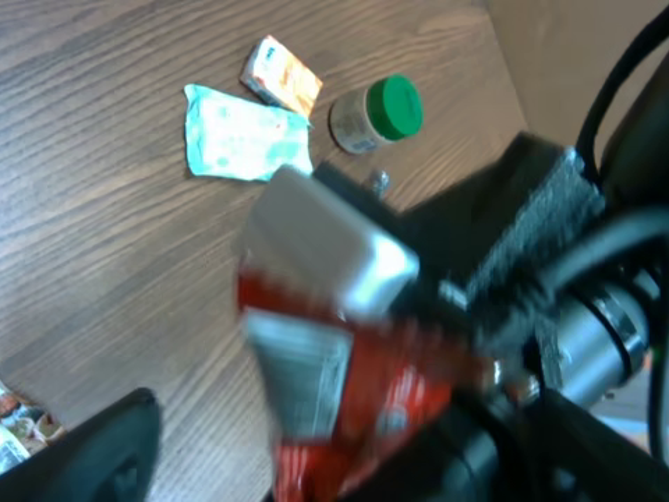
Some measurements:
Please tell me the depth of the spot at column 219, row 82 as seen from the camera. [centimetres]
42.4

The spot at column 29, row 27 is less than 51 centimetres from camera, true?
yes

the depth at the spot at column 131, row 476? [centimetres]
8.3

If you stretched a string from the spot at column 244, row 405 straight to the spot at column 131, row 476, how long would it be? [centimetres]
34.6

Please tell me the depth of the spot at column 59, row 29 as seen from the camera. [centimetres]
33.5

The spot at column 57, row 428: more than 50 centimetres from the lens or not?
no

